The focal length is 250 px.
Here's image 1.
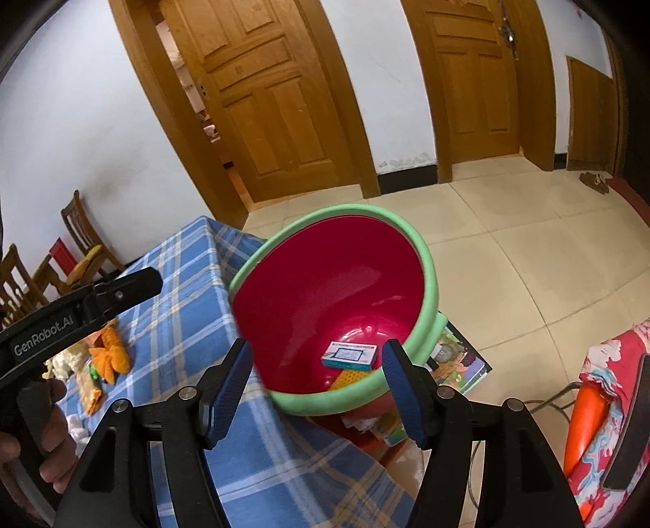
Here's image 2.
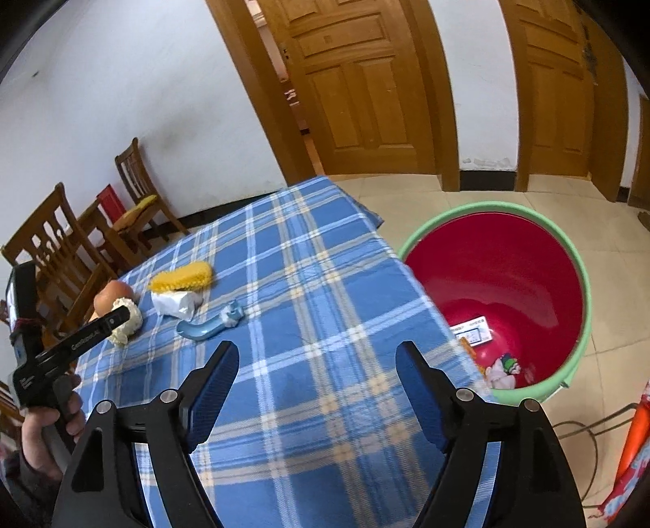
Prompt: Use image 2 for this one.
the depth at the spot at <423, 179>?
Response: 1.332 metres

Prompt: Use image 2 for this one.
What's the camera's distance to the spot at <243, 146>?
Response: 1.263 metres

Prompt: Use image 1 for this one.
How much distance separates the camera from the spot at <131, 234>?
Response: 1.466 metres

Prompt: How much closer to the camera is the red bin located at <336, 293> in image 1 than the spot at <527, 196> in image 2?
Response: 0.558 metres

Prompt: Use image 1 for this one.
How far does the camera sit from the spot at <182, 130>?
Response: 1.030 metres

